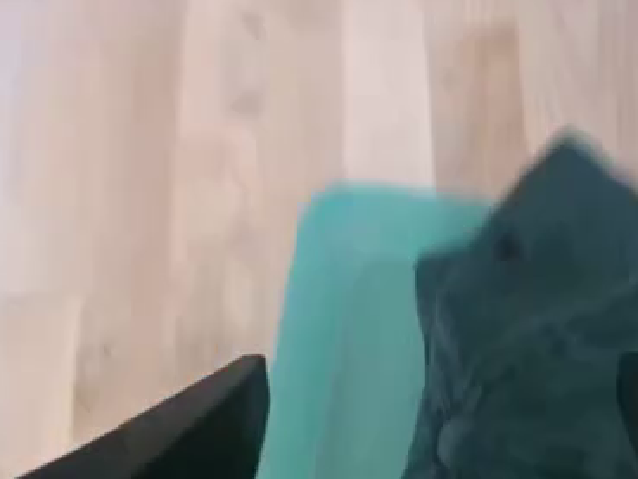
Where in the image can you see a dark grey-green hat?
[571,355]

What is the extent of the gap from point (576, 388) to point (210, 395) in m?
0.170

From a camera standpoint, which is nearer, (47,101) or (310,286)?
(310,286)

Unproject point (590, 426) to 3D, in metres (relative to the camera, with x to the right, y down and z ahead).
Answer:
(0.105, 0.072, 0.202)

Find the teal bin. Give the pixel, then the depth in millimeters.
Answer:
(348, 305), 275 millimeters

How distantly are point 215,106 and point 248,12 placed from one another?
61 millimetres

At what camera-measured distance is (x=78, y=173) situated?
0.332m

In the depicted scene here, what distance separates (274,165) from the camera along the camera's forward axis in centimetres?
30.6

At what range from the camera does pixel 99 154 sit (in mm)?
332

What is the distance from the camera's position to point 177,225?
0.309 m

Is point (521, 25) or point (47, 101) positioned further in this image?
point (47, 101)

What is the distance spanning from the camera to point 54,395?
297 mm

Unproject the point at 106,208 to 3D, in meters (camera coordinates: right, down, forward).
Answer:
(-0.114, -0.016, 0.321)

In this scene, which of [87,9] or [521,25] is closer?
[521,25]

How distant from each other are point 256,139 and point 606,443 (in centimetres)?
22.6

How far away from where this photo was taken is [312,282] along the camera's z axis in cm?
28.3

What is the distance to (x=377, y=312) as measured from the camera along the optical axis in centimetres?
27.0

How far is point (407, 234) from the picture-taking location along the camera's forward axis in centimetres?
27.8

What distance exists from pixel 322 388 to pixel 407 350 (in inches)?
1.75
